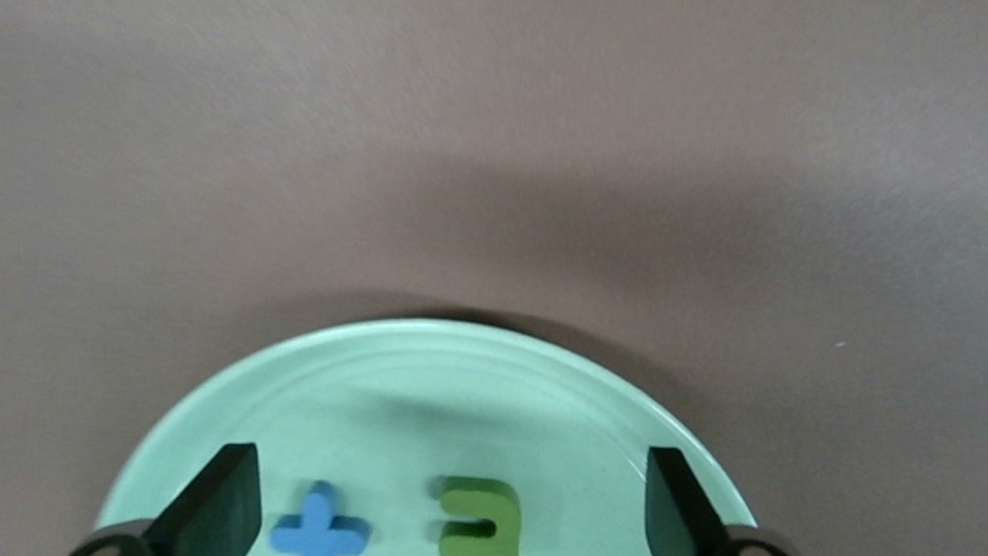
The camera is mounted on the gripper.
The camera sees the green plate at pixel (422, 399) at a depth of 8 in.
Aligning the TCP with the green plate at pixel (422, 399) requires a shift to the left.
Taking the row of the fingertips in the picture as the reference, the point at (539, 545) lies below it.
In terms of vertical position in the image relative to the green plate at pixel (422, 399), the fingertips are further down.
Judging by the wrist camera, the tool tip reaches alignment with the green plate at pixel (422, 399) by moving up.
